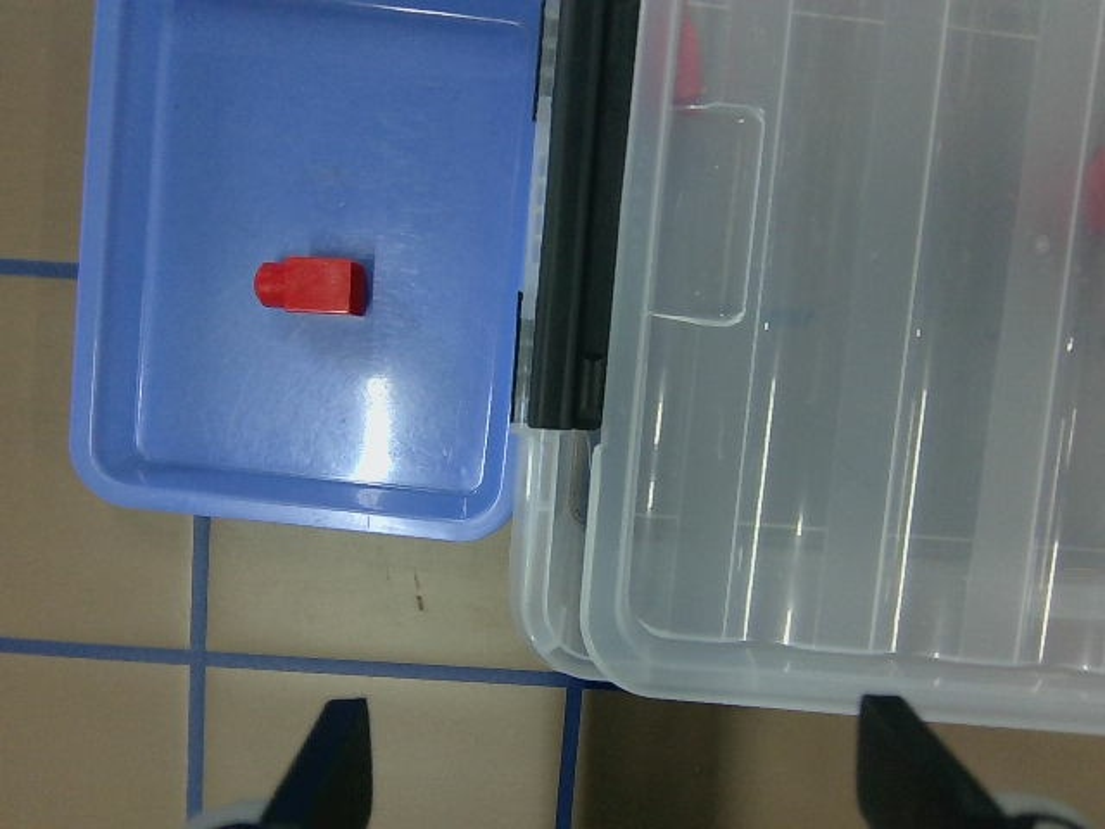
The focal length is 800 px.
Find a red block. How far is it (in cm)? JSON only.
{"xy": [315, 287], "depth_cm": 45.9}
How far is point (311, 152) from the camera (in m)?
0.482
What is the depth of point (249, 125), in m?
0.480
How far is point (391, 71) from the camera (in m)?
0.478
